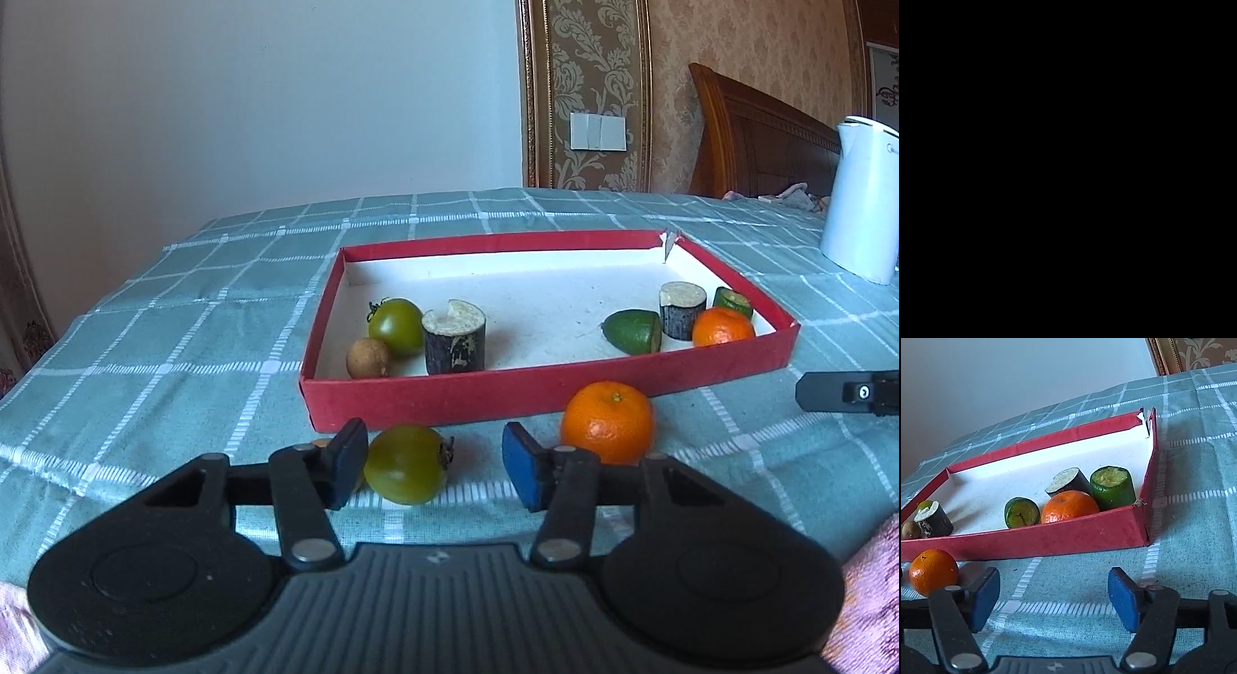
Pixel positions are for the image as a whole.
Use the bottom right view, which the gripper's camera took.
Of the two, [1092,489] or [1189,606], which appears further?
[1092,489]

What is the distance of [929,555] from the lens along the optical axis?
8.77 inches

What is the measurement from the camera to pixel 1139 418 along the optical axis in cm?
32.8

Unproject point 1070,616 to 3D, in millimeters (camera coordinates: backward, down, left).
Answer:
(-166, 65, -1)

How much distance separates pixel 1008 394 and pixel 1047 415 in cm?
34.1

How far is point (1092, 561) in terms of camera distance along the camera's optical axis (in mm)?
205

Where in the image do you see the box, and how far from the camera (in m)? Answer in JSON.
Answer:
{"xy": [1058, 540], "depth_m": 0.207}

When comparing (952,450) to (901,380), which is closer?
(952,450)

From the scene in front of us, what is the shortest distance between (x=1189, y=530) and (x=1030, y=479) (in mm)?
215

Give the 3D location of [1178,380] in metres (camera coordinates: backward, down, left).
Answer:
(-0.528, -0.248, -0.220)

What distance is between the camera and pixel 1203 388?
1.428ft

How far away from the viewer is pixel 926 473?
0.642m

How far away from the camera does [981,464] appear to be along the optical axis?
420 millimetres

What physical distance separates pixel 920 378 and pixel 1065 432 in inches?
32.47

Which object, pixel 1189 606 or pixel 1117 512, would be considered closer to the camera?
pixel 1189 606

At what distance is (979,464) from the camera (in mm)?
421

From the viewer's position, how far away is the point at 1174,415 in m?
0.374

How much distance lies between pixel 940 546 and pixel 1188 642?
0.707ft
